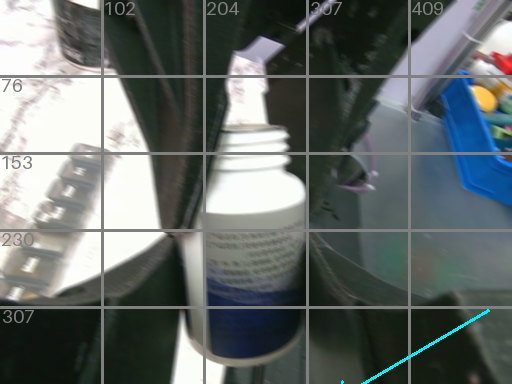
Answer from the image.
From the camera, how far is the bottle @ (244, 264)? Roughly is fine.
0.10 meters
